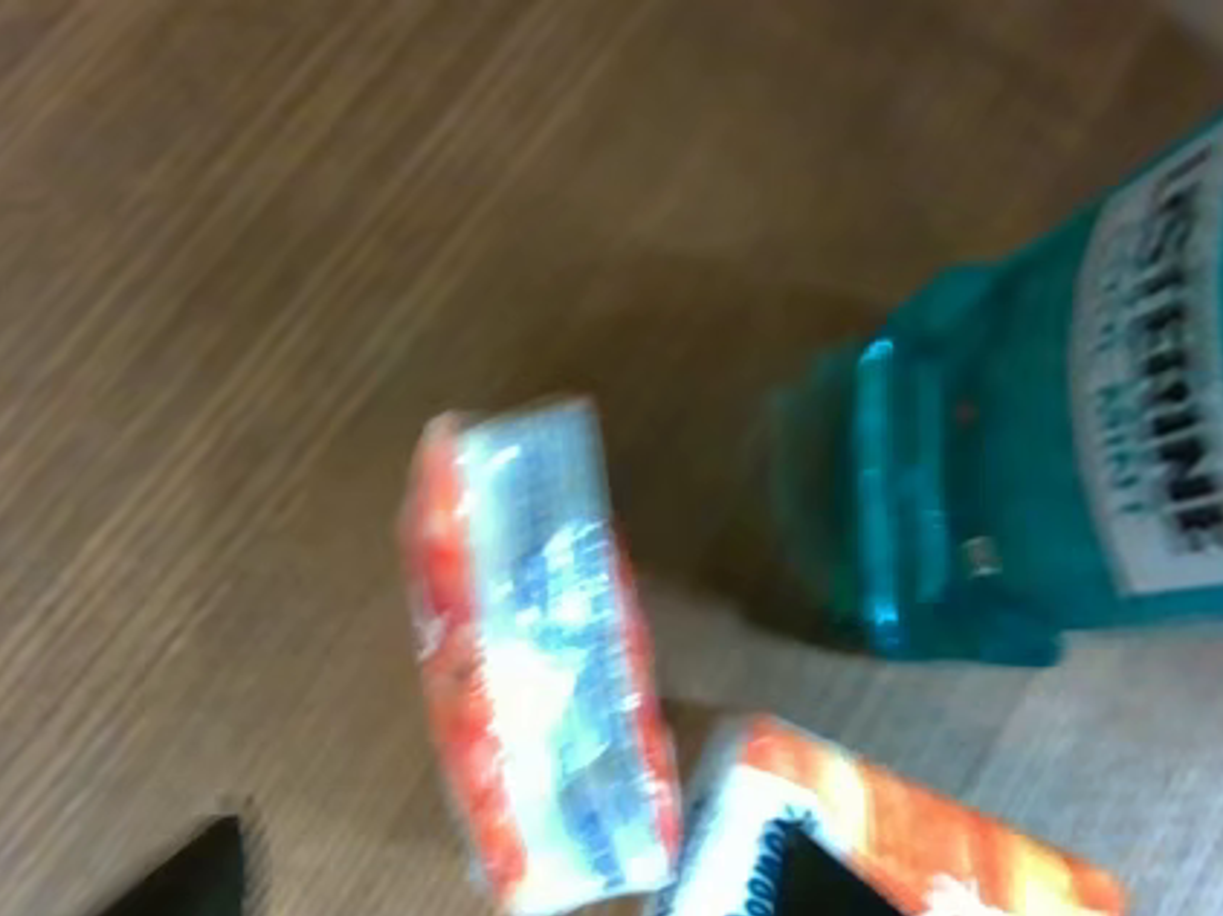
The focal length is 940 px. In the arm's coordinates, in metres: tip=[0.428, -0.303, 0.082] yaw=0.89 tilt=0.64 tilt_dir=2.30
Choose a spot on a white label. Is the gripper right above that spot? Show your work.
White label: at (1189, 531)
Where the gripper would land: (475, 821)
Offset right in the picture ~ 0.083 m
Offset up in the picture ~ 0.037 m
Picture right, in the arm's axes = (cos(yaw), sin(yaw)) = (cos(0.89), sin(0.89)) = (0.629, 0.777)
Picture up, in the arm's axes = (-sin(yaw), cos(yaw)) = (-0.777, 0.629)
Move = offset right * picture right + offset up * picture up = 0.083 * (0.629, 0.777) + 0.037 * (-0.777, 0.629) = (0.023, 0.088) m
Target = tip + move = (0.428, -0.303) + (0.023, 0.088) = (0.451, -0.215) m
Distance to move = sqrt(0.023**2 + 0.088**2) = 0.091 m
Lined up (within 0.02 m)? 0.091 >= 0.02, so no
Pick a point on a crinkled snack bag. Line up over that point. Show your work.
Crinkled snack bag: at (552, 740)
Where the gripper would land: (475, 821)
Offset right in the picture ~ 0.010 m
Offset up in the picture ~ 0.011 m
Picture right, in the arm's axes = (cos(yaw), sin(yaw)) = (cos(0.89), sin(0.89)) = (0.629, 0.777)
Picture up, in the arm's axes = (-sin(yaw), cos(yaw)) = (-0.777, 0.629)
Move = offset right * picture right + offset up * picture up = 0.010 * (0.629, 0.777) + 0.011 * (-0.777, 0.629) = (-0.002, 0.015) m
Target = tip + move = (0.428, -0.303) + (-0.002, 0.015) = (0.426, -0.288) m
Distance to move = sqrt((-0.002)**2 + 0.015**2) = 0.015 m
Already lined up (within 0.02 m)? 0.015 < 0.02, so yes
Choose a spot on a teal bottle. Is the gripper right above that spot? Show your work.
Teal bottle: at (1117, 444)
Where the gripper would land: (475, 821)
Offset right in the picture ~ 0.081 m
Offset up in the picture ~ 0.050 m
Picture right, in the arm's axes = (cos(yaw), sin(yaw)) = (cos(0.89), sin(0.89)) = (0.629, 0.777)
Picture up, in the arm's axes = (-sin(yaw), cos(yaw)) = (-0.777, 0.629)
Move = offset right * picture right + offset up * picture up = 0.081 * (0.629, 0.777) + 0.050 * (-0.777, 0.629) = (0.012, 0.094) m
Target = tip + move = (0.428, -0.303) + (0.012, 0.094) = (0.440, -0.209) m
Distance to move = sqrt(0.012**2 + 0.094**2) = 0.095 m
Lined up (within 0.02 m)? 0.095 >= 0.02, so no
